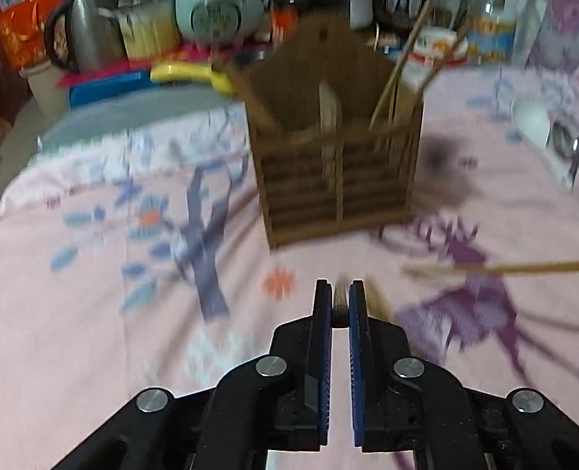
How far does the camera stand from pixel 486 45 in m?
0.63

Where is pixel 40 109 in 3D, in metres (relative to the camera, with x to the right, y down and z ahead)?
(-1.363, -0.619, 1.657)

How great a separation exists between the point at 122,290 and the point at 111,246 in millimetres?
68

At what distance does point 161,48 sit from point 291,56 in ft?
2.29

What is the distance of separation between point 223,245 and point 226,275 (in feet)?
0.12

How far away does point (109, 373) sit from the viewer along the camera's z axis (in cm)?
27.2

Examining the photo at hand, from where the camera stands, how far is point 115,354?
0.28m

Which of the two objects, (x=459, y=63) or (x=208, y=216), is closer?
(x=208, y=216)

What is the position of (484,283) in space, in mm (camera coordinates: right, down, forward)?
(171, 46, 306)

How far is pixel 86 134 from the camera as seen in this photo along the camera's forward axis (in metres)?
0.61

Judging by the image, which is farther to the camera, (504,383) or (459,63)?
(459,63)

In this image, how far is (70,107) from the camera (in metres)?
0.86

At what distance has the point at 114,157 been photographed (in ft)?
1.62

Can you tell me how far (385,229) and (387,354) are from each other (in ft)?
0.96

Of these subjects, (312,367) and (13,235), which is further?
(13,235)

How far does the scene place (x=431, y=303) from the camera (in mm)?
301

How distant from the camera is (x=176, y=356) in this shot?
28.4 cm

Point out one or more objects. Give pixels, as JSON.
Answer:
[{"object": "chopstick", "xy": [339, 306]}]
